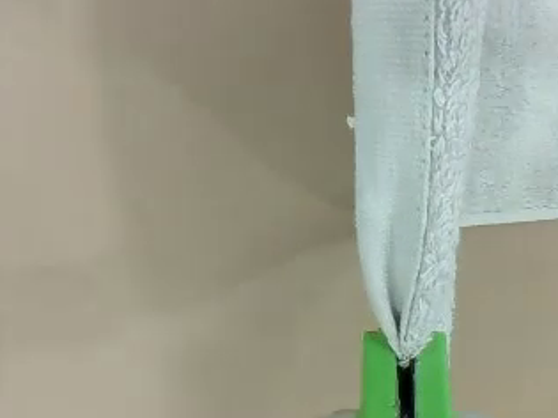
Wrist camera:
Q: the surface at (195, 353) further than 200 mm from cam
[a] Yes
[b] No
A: a
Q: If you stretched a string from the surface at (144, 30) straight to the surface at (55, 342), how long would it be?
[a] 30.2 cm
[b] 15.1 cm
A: b
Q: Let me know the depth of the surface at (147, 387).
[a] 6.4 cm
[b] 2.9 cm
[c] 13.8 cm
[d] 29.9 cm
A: d
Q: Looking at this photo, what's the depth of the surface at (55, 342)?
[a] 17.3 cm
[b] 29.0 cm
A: b
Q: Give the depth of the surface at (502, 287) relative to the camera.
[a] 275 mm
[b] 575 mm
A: a
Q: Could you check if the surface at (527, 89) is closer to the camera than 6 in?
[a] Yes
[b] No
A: b
